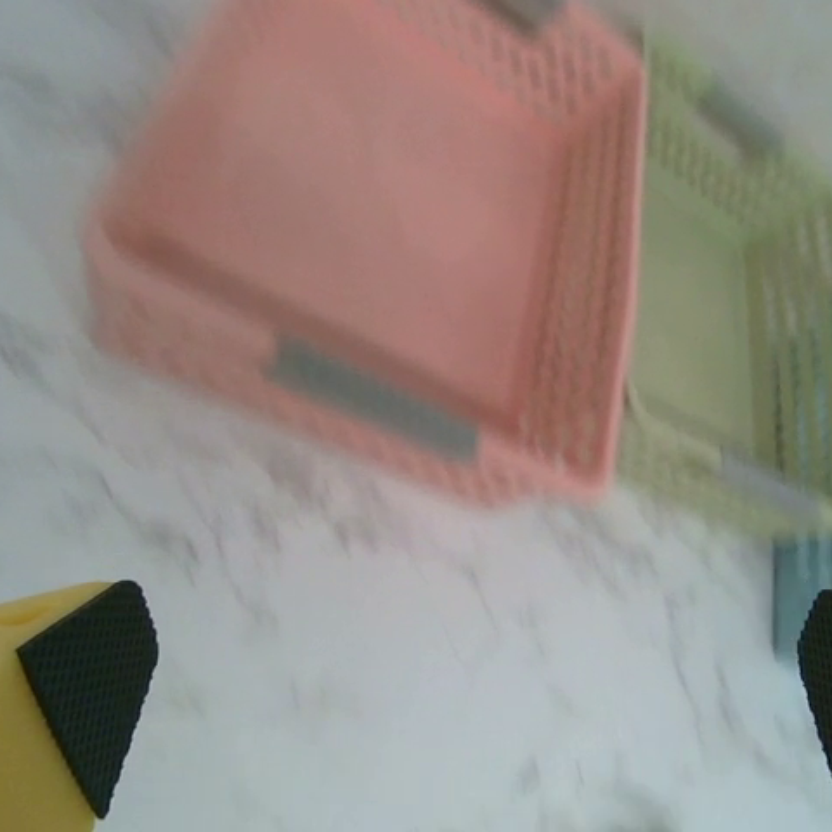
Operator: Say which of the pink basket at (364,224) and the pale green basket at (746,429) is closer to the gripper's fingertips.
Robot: The pink basket.
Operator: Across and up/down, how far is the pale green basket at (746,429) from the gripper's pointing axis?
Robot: Right 18.9 cm, down 17.2 cm.
